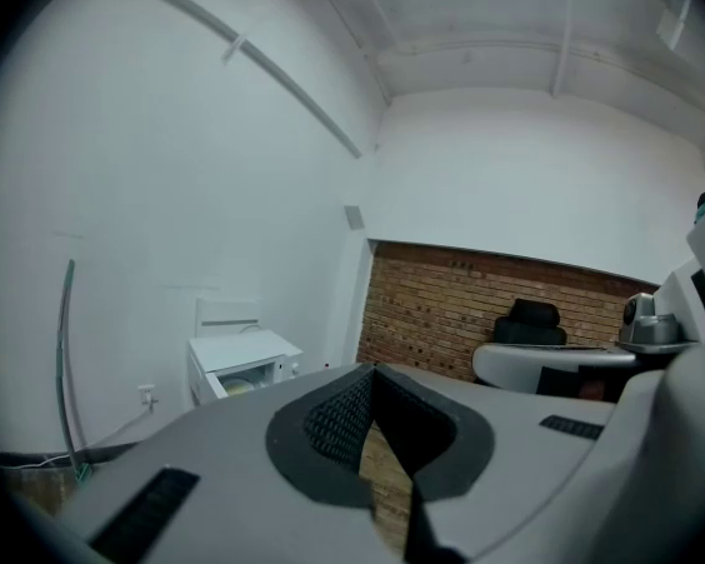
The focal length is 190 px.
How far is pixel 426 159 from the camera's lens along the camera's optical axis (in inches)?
50.82

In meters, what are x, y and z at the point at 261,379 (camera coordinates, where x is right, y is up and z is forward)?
(-0.445, -0.475, 0.836)

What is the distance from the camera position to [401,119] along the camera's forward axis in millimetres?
1414

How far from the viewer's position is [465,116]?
3.663 ft

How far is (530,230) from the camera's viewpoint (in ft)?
3.038

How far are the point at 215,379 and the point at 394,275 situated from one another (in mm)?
1389

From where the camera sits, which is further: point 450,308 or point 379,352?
point 379,352

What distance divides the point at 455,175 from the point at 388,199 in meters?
0.569

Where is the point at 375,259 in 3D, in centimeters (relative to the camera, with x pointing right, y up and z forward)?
(20.8, 20.4, 168.9)

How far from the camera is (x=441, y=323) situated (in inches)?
53.47

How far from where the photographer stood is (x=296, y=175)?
1.041 meters

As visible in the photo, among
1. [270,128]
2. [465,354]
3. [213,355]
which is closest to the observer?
[213,355]

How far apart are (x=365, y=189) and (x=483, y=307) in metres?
1.299

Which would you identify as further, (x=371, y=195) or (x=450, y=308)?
(x=371, y=195)

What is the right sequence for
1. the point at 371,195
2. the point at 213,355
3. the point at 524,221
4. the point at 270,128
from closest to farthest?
the point at 213,355, the point at 270,128, the point at 524,221, the point at 371,195

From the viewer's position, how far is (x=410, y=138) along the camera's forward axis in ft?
4.475

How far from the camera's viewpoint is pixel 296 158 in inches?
39.47

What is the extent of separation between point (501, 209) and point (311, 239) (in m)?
1.345

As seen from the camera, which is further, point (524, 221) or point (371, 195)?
point (371, 195)

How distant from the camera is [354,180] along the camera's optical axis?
143.5cm

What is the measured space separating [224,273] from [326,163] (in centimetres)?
98.2

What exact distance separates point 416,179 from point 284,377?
1599 millimetres

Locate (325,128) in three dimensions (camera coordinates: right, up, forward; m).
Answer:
(-0.210, 1.073, 1.095)
